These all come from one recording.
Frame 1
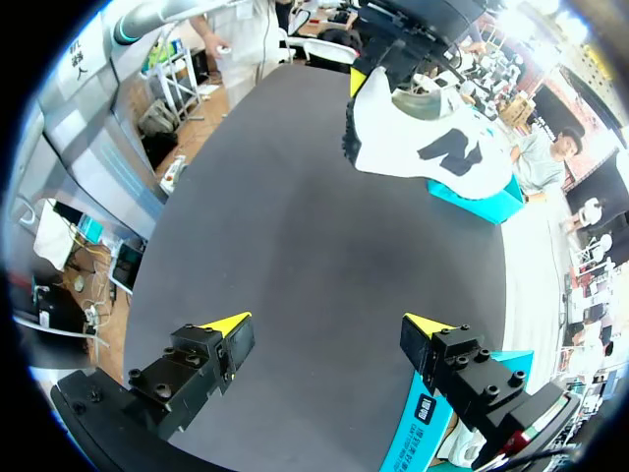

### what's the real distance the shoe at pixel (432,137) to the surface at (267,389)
The shoe at pixel (432,137) and the surface at (267,389) sit about 466 millimeters from each other.

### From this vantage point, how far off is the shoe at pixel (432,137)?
In this image, the depth of the shoe at pixel (432,137) is roughly 189 millimeters.

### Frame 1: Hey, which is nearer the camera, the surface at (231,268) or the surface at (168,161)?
For the surface at (231,268) versus the surface at (168,161), closer to the camera is the surface at (231,268).

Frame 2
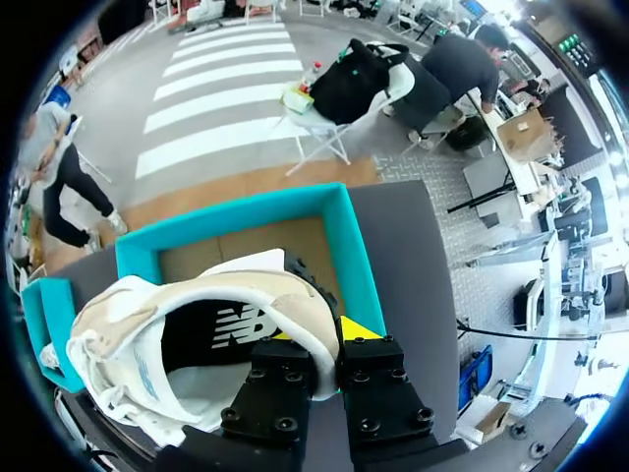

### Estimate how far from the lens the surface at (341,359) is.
Seen from the camera, the surface at (341,359) lies at a depth of 82 millimeters.

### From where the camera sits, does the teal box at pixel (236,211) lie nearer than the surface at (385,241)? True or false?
true

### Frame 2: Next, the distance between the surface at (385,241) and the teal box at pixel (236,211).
As the crow flies, the surface at (385,241) to the teal box at pixel (236,211) is 325 millimeters.

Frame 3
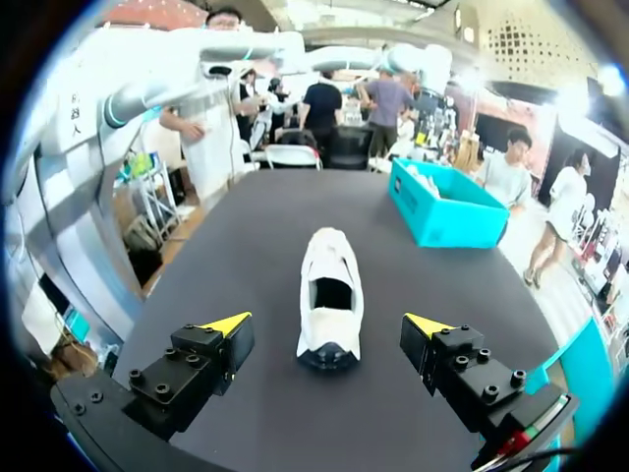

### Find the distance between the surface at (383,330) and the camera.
Seen from the camera, the surface at (383,330) lies at a depth of 320 millimeters.

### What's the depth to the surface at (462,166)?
From the lens, the surface at (462,166) is about 4214 millimeters away.

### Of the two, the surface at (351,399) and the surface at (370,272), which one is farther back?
When the surface at (351,399) and the surface at (370,272) are compared by camera distance, the farther is the surface at (370,272).

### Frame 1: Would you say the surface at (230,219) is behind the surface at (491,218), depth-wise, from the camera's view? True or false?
false

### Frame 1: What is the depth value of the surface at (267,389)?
By my estimate, the surface at (267,389) is 299 millimeters from the camera.

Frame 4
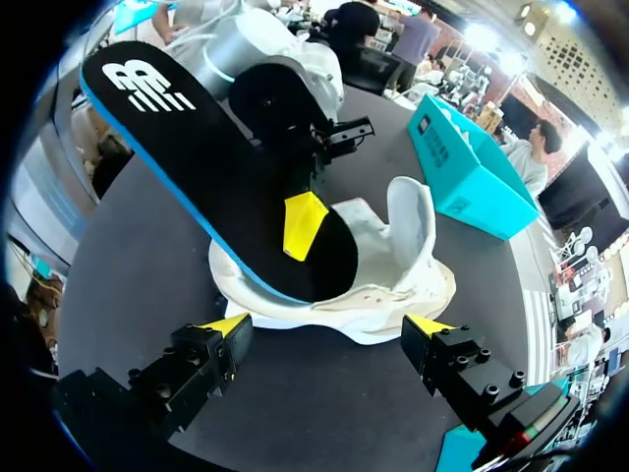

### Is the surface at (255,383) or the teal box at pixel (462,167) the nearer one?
Depth-wise, of the surface at (255,383) and the teal box at pixel (462,167), the nearer is the surface at (255,383).

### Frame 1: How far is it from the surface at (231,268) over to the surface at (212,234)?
The surface at (212,234) lies at a distance from the surface at (231,268) of about 87 millimeters.

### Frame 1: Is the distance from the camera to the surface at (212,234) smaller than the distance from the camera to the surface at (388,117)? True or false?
false

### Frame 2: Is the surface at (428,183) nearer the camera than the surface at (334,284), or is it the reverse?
Of the surface at (428,183) and the surface at (334,284), the lower depth value goes to the surface at (334,284).

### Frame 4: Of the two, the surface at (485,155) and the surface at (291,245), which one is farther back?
Ranking the surface at (485,155) and the surface at (291,245) by depth, the farther comes out as the surface at (485,155).

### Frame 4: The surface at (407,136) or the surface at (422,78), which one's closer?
Comparing the surface at (422,78) with the surface at (407,136), the nearer to the camera is the surface at (407,136).

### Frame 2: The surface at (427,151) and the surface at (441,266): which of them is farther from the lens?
For the surface at (427,151) versus the surface at (441,266), the deeper object is the surface at (427,151).

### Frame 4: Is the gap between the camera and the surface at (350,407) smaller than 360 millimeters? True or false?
true

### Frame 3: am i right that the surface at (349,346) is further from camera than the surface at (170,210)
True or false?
false

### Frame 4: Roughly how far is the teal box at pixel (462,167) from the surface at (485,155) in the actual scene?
Going straight from the teal box at pixel (462,167) to the surface at (485,155) covers 402 millimeters.

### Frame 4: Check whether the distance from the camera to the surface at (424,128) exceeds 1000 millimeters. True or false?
false

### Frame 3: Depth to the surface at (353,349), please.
Relative to the camera, the surface at (353,349) sits at a depth of 266 millimeters.

